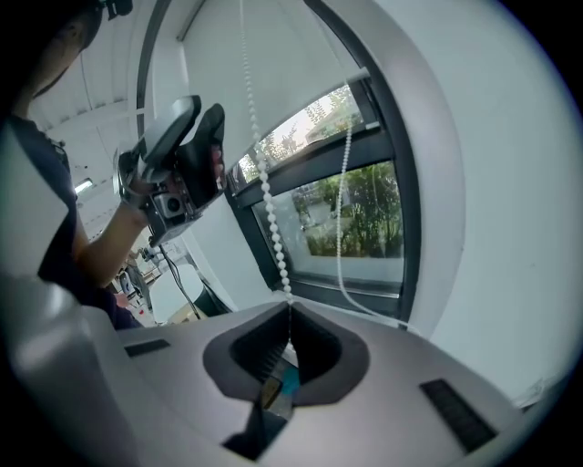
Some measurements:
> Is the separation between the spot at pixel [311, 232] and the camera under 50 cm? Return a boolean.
False
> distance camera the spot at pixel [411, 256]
0.283 m.
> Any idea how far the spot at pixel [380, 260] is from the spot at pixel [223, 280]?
0.798 m.
